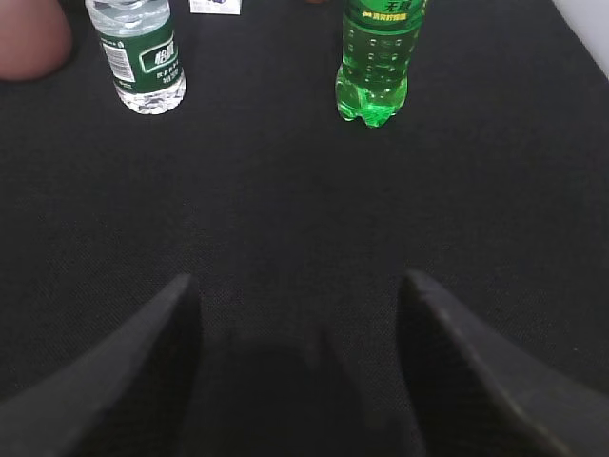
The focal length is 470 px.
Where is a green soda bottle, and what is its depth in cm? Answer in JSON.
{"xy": [377, 57], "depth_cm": 33.1}
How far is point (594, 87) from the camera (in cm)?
42.7
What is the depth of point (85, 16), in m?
0.469
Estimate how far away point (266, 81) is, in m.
0.416
